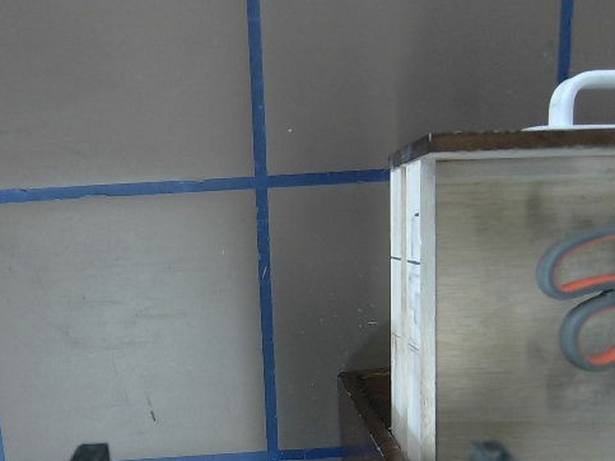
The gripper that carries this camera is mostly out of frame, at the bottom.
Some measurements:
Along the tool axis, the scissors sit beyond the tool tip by 8.8 in.
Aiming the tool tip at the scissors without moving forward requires 8.2 in to the right and 0.2 in up.
